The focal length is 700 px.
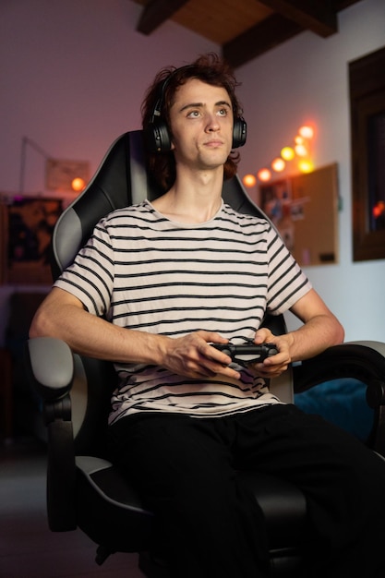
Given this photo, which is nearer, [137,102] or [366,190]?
[366,190]

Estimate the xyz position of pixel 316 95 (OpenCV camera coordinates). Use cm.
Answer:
(85, -132, 476)

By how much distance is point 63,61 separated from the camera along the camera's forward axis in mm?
5461

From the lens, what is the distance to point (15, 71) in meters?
5.30

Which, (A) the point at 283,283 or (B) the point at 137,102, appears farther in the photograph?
(B) the point at 137,102

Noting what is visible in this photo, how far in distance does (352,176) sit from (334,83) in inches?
26.8

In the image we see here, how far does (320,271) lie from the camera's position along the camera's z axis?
468 cm

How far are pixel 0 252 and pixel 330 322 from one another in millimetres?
4133

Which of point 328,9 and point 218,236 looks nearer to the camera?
point 218,236

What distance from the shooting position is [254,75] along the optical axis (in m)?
5.52

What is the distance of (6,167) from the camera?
17.3ft

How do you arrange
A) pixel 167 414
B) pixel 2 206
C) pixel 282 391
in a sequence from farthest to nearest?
1. pixel 2 206
2. pixel 282 391
3. pixel 167 414

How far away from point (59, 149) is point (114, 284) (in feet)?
13.7

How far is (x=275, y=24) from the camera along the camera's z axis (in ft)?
16.9

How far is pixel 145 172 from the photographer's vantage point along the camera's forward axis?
1676mm

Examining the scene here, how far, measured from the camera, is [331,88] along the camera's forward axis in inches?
181

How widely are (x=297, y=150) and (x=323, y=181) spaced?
372 millimetres

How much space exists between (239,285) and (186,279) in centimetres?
13

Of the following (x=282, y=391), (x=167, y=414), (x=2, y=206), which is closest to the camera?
(x=167, y=414)

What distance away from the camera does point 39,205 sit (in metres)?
5.36

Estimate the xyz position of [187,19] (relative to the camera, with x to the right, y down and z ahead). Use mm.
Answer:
(-38, -2217, 5727)

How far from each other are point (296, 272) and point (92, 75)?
439 cm

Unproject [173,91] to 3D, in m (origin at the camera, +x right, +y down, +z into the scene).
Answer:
(-0.05, -0.47, 1.67)
